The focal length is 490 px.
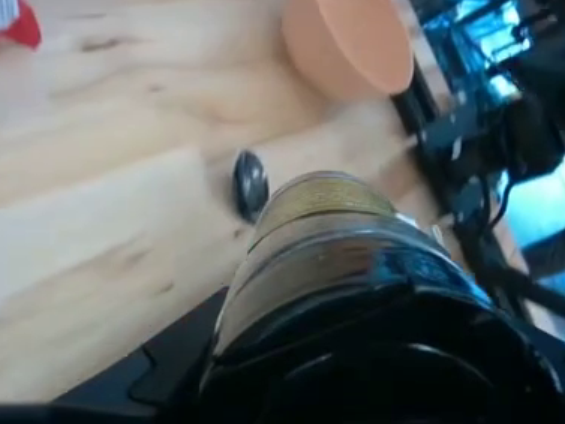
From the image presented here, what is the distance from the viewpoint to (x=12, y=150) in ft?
0.874

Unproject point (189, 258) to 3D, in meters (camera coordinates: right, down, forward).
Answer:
(-0.061, 0.031, 0.325)

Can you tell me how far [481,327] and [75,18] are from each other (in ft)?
1.091

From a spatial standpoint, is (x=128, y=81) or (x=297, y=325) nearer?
(x=297, y=325)

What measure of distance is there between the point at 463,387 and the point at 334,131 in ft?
1.439

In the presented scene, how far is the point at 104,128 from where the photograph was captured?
0.310 metres

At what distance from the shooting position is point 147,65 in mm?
349

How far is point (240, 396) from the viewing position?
0.211 feet

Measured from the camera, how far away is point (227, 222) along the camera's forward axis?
1.171ft

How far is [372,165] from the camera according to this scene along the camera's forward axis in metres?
0.521

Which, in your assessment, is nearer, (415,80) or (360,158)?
(360,158)

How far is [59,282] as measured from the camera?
0.263 metres

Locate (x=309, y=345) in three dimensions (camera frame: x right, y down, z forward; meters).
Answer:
(0.004, 0.018, 0.063)

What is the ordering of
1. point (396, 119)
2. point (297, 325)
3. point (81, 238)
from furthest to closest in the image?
point (396, 119)
point (81, 238)
point (297, 325)

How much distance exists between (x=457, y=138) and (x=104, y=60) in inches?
16.53

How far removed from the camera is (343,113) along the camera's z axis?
0.513m

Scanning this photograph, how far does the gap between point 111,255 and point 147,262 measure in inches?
0.92

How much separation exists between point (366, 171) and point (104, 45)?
282 millimetres

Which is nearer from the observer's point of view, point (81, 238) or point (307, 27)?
point (81, 238)

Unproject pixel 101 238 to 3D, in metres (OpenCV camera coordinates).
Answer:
(-0.106, 0.016, 0.286)

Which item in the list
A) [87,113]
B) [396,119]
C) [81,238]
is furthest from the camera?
[396,119]

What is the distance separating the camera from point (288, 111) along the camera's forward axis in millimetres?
447

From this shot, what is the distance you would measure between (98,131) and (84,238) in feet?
0.232
